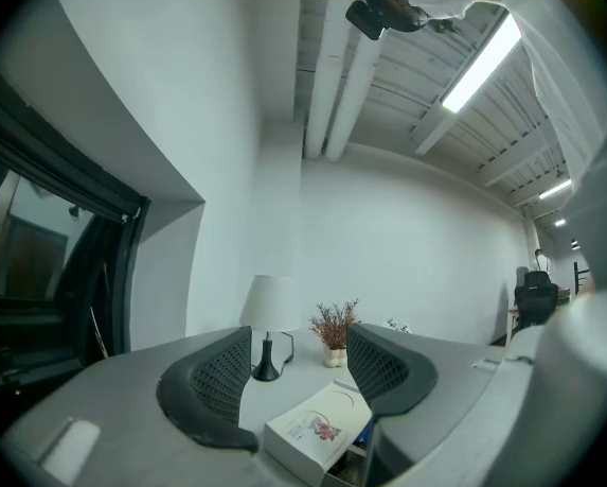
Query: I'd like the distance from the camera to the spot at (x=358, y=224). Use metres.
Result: Roughly 1.401 metres from the viewpoint.
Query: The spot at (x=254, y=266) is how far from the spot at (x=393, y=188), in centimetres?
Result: Roughly 155.5 centimetres.
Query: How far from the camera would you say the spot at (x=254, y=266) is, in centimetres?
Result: It's roughly 103.2 centimetres from the lens.
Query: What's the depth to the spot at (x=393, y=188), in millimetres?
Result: 1531 millimetres from the camera.
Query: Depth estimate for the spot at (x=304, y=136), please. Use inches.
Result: 55.1 inches, roughly.
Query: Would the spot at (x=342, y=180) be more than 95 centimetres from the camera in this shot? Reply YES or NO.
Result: YES
